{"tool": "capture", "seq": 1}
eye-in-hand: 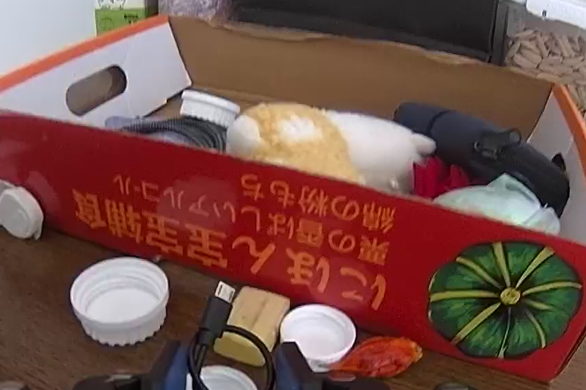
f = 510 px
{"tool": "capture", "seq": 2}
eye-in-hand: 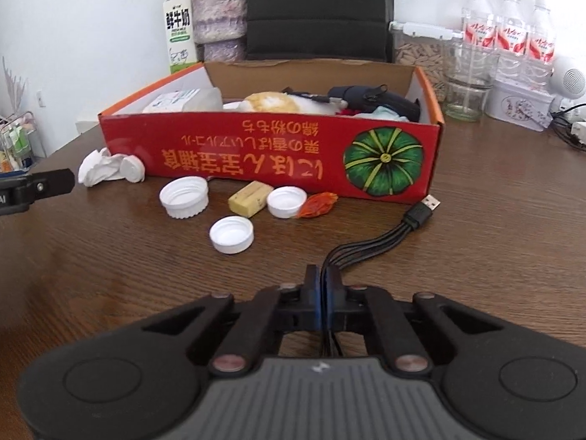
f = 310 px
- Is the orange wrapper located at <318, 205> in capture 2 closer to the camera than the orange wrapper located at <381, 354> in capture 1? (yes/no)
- no
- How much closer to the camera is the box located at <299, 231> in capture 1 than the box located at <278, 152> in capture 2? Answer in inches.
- 1.7 inches
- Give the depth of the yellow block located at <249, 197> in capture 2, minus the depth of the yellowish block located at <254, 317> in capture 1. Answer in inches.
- 1.2 inches
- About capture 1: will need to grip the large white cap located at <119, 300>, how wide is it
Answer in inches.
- around 1.6 inches
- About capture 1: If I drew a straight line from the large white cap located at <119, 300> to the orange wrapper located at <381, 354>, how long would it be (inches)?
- around 4.3 inches
